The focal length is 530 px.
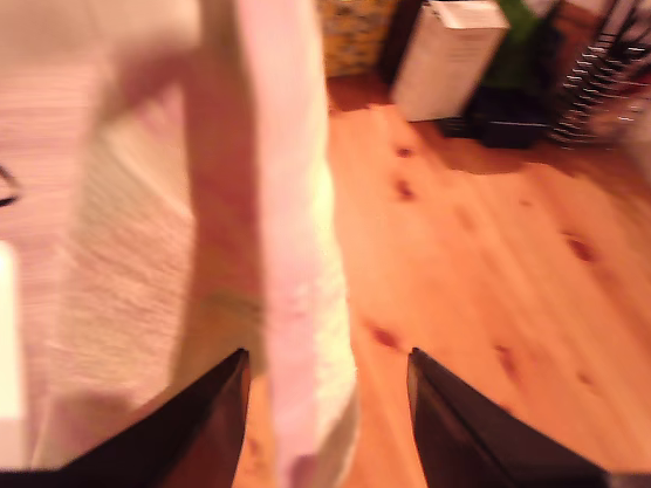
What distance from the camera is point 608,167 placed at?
0.831m

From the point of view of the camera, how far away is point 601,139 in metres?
0.848

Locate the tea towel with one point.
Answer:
(289, 241)

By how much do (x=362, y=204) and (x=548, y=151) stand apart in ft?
1.140

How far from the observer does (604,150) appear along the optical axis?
857 millimetres

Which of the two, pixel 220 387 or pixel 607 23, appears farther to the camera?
pixel 607 23

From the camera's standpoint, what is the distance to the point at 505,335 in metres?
0.587

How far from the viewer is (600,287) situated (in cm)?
66.8

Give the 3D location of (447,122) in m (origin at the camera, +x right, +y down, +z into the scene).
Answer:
(0.180, -0.179, 0.790)

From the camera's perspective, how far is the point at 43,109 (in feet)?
1.994

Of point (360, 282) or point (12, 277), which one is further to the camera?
point (360, 282)

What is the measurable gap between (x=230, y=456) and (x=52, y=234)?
47.5 cm

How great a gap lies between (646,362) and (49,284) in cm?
63.8

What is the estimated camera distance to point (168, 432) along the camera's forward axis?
0.089m

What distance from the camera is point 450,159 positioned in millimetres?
746

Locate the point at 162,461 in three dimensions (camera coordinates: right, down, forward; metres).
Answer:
(-0.025, 0.033, 0.081)

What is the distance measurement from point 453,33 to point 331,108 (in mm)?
183
